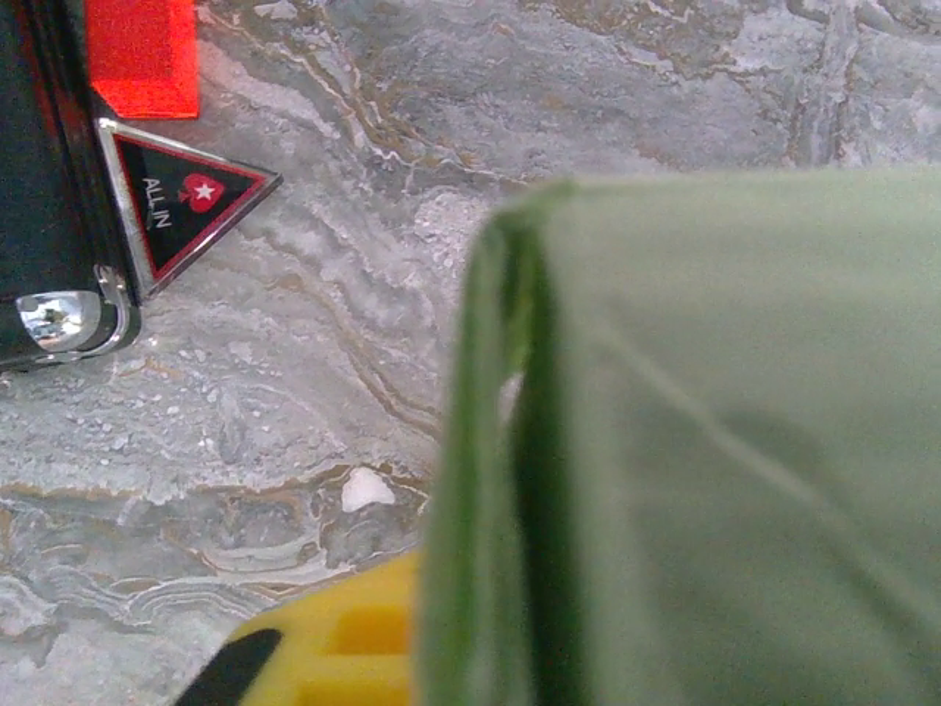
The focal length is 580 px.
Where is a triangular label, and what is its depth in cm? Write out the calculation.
Position in the image: (181, 194)
Edge pixels: (121, 209), (268, 172)
Span in pixels = sqrt((268 - 121)^2 + (209 - 172)^2) = 152 px
Real span ≈ 5.7 cm
Distance from the camera = focal length * real span / span in pixels = 580 * 5.7 / 152 = 21.8 cm
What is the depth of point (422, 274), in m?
0.248
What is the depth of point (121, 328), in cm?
19.2
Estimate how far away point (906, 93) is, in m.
0.299
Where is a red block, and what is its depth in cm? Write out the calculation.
Position in the image: (141, 40)
Edge pixels: (88, 59), (196, 59)
Span in pixels = 196 - 88 = 108 px
Real span ≈ 3.8 cm
Distance from the camera = focal length * real span / span in pixels = 580 * 3.8 / 108 = 20.4 cm
